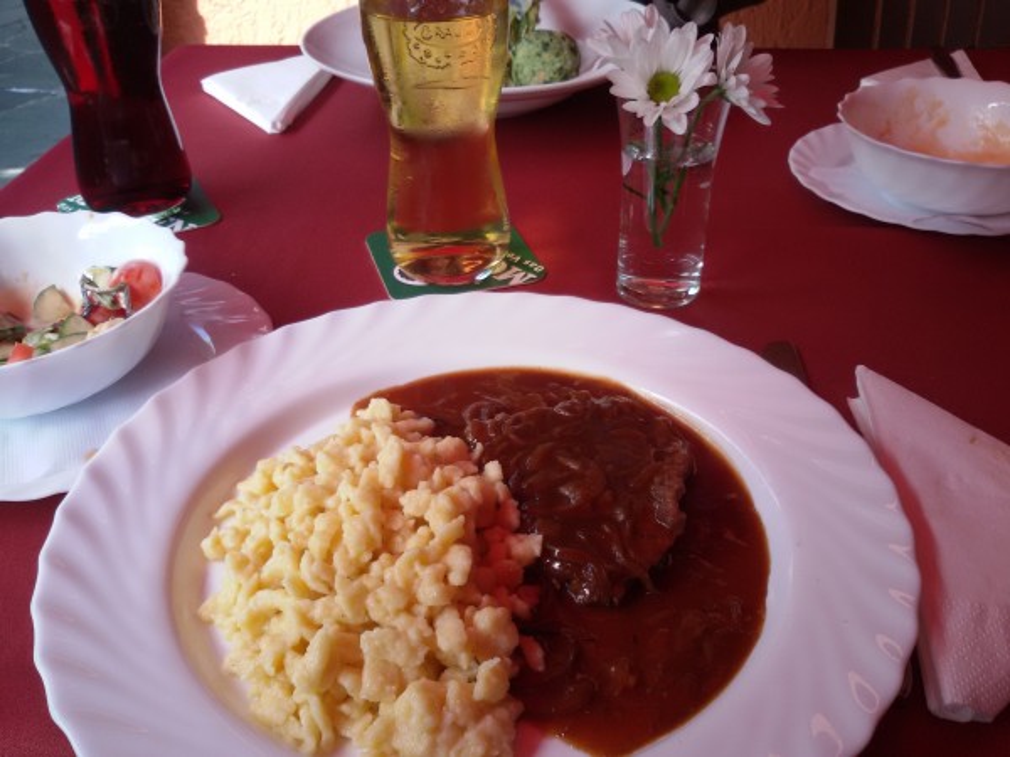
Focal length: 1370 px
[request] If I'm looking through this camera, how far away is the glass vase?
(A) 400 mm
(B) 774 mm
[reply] B
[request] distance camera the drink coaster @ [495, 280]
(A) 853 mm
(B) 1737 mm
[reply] A
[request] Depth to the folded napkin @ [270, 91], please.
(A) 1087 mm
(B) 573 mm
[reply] A
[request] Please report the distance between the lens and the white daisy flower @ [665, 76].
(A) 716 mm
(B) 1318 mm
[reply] A
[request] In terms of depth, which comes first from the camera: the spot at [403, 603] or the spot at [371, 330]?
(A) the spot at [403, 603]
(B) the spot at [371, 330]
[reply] A
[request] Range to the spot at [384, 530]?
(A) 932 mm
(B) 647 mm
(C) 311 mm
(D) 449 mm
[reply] B
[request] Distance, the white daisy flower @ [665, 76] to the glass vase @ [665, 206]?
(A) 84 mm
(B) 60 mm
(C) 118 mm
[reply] A
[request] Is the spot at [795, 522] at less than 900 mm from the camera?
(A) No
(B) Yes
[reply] B
